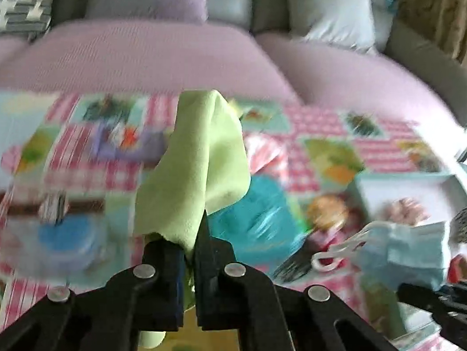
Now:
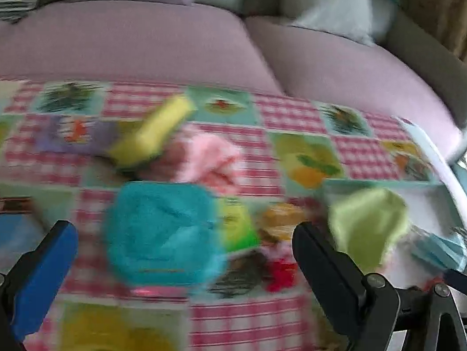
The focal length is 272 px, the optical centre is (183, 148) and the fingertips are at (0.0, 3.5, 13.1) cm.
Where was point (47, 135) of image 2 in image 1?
[95, 143]
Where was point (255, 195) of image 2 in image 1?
[298, 191]
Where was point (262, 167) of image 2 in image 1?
[299, 167]
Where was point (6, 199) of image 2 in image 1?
[70, 203]
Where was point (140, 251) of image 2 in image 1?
[239, 234]
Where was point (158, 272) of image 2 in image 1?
[256, 251]
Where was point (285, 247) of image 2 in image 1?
[331, 233]
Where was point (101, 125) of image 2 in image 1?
[147, 133]
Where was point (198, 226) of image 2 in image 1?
[279, 209]
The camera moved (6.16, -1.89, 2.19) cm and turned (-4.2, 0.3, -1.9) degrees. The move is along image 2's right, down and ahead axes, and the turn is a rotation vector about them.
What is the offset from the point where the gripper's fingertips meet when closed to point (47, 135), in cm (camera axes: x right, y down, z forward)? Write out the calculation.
In image 1: (95, 143)
Lens distortion: too large to triangulate
Depth ≈ 31.0 cm
Right of the camera ≈ -16.9 cm
Down from the camera ≈ -1.6 cm
From the fingertips = (right, down, depth) - fingertips = (-16.9, -1.6, 31.0) - (0.0, 3.5, 13.1) = (-16.9, -5.1, 17.9) cm
Between the fingers? no
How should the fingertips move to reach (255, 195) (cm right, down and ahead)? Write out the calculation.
In image 1: (298, 191)
Lens distortion: too large to triangulate
Depth ≈ 31.5 cm
Right of the camera ≈ 8.7 cm
Down from the camera ≈ 5.7 cm
From the fingertips = (right, down, depth) - fingertips = (8.7, 5.7, 31.5) - (0.0, 3.5, 13.1) = (8.7, 2.2, 18.4) cm
Between the fingers? no
